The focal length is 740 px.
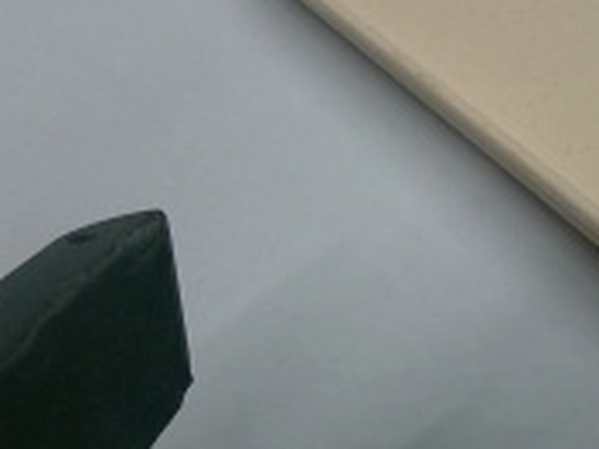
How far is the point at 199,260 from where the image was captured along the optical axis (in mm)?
157

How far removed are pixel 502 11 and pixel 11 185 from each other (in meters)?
0.12

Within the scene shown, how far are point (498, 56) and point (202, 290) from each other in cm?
8.1

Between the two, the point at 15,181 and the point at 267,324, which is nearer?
the point at 267,324

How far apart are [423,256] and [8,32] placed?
0.14 m

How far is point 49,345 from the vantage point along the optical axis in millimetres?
74

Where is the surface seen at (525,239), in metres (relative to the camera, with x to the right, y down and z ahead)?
(0.043, 0.003, 0.136)

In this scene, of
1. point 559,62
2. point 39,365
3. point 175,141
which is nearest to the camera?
point 39,365

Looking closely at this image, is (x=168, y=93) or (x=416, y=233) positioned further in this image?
(x=168, y=93)

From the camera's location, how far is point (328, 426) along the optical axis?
12.8 cm

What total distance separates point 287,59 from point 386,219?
0.184 ft

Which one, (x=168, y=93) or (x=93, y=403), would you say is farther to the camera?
(x=168, y=93)

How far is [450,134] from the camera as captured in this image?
0.16 metres

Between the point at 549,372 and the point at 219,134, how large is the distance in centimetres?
9.4

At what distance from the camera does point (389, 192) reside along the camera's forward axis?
0.15 metres

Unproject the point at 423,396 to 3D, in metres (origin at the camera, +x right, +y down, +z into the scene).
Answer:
(0.021, 0.030, 0.125)

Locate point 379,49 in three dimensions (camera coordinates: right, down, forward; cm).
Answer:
(1.8, -3.8, 16.5)

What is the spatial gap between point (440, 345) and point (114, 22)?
13.2 cm

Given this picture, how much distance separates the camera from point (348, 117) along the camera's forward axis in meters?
0.17

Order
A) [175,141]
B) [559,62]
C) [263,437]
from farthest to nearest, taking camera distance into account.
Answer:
[175,141] → [559,62] → [263,437]

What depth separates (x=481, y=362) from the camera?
12.5cm

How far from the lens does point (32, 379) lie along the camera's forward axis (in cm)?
7.1

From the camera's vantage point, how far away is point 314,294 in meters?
0.14
